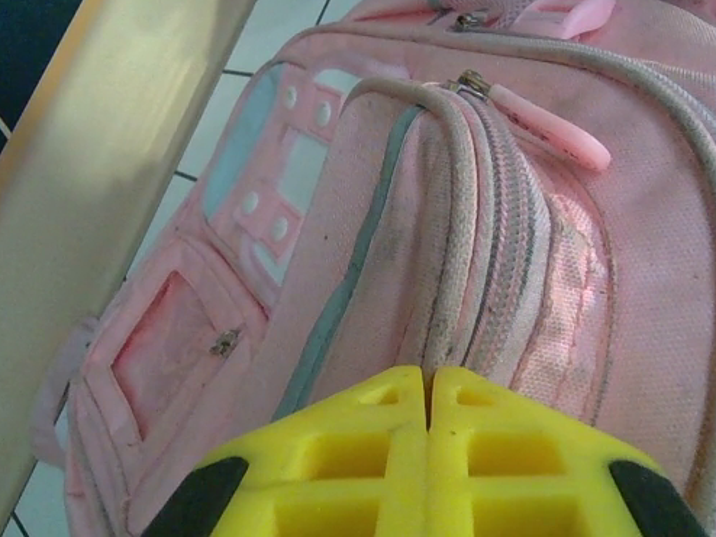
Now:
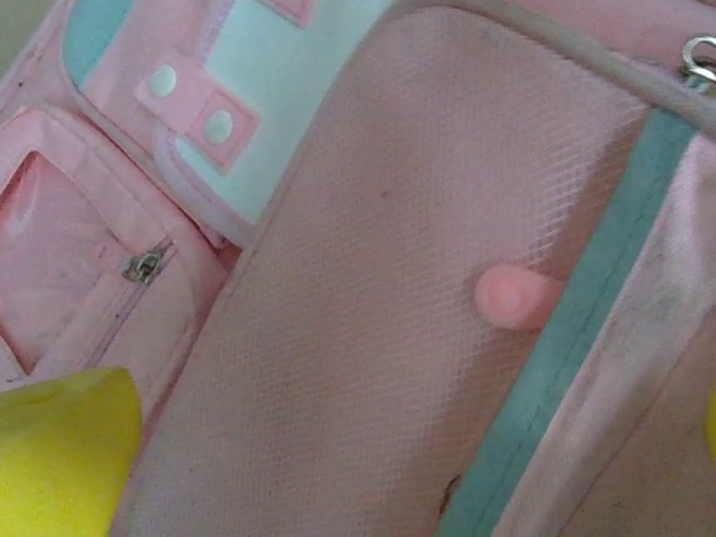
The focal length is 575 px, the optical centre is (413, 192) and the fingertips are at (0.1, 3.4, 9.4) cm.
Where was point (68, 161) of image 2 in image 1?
[194, 275]
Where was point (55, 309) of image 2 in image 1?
[169, 387]
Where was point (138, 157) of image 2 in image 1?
[231, 265]
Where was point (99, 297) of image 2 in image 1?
[195, 373]
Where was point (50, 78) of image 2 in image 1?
[192, 219]
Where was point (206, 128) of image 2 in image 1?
[272, 232]
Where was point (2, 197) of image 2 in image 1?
[151, 307]
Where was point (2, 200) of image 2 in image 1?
[151, 310]
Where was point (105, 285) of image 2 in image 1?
[200, 364]
